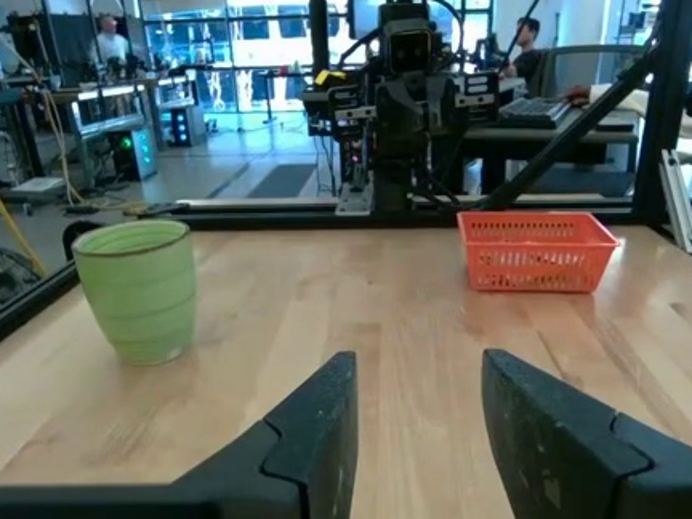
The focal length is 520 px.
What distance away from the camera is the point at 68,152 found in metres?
4.39

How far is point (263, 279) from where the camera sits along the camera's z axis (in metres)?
0.59

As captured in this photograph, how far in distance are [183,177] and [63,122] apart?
3.567 ft

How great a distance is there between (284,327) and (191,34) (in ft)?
14.87

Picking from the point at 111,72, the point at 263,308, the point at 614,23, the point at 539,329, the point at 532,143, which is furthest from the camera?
the point at 111,72

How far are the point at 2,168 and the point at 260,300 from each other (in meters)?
4.43

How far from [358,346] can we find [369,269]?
0.17 m

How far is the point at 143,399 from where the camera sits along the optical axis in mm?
389

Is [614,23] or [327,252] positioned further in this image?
[614,23]

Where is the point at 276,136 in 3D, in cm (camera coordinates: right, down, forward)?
(-63.7, -112.6, 485.0)

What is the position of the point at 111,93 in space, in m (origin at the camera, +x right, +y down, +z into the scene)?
(-1.872, -1.323, 4.248)

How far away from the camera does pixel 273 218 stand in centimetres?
76.3

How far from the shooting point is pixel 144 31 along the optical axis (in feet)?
14.38

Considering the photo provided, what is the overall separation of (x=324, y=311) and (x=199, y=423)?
184mm

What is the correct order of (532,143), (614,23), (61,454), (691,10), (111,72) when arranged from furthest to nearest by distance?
1. (111,72)
2. (614,23)
3. (532,143)
4. (691,10)
5. (61,454)

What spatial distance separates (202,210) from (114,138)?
4.07m

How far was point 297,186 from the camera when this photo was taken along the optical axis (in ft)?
12.11

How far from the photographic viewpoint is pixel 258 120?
4.62 metres

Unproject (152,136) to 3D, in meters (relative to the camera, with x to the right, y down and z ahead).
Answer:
(-1.667, -1.058, 4.586)

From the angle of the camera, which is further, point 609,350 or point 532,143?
point 532,143

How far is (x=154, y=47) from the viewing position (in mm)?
4443

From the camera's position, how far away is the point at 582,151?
3.781 ft

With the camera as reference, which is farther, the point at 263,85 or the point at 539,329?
the point at 263,85
